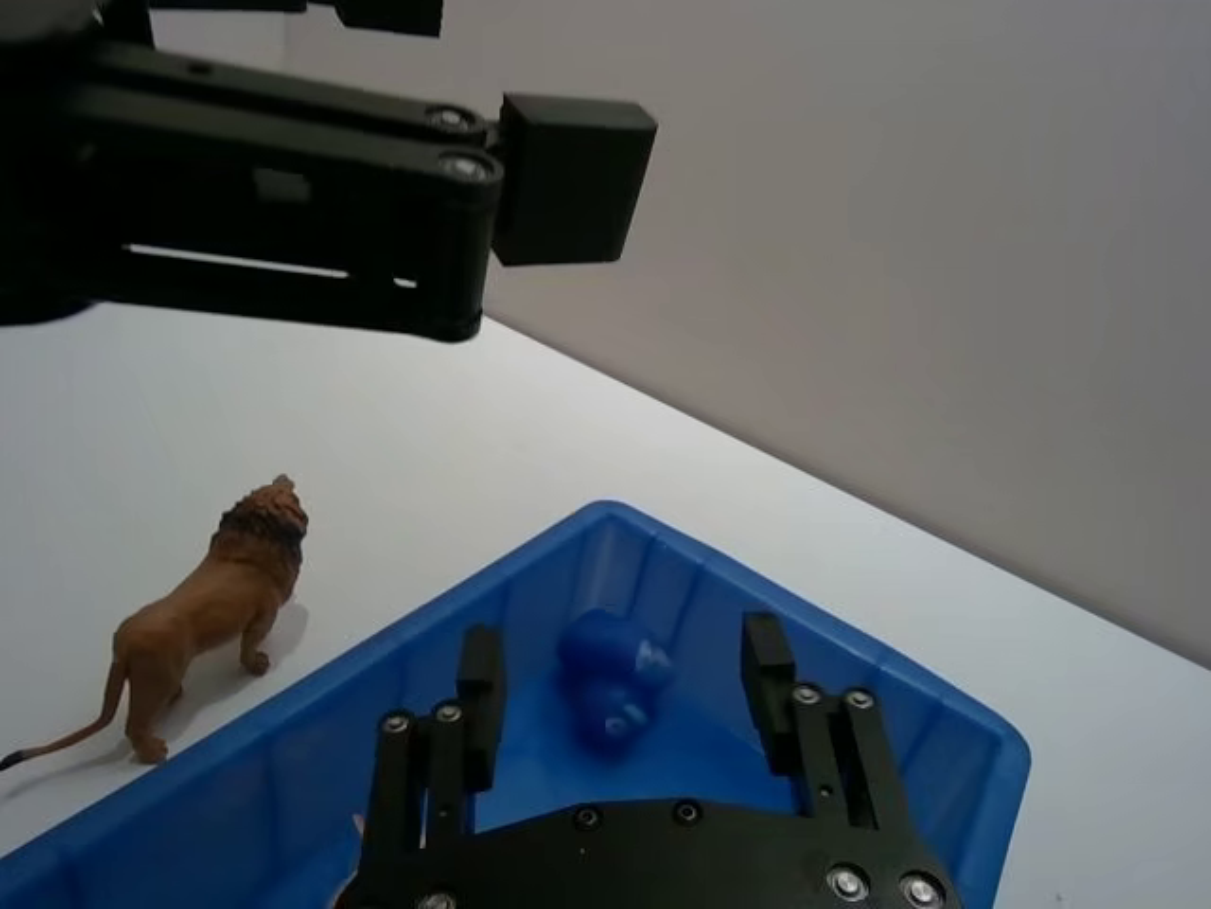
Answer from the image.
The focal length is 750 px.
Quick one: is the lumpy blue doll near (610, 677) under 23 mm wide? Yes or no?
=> No.
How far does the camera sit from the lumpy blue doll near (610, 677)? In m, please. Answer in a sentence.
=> Seen from the camera, the lumpy blue doll near (610, 677) lies at a depth of 0.286 m.
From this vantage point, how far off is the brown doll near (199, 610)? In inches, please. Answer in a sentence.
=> The brown doll near (199, 610) lies at roughly 10.1 in from the camera.
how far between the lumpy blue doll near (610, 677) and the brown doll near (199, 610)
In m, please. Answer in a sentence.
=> A string stretched from the lumpy blue doll near (610, 677) to the brown doll near (199, 610) would measure 0.149 m.
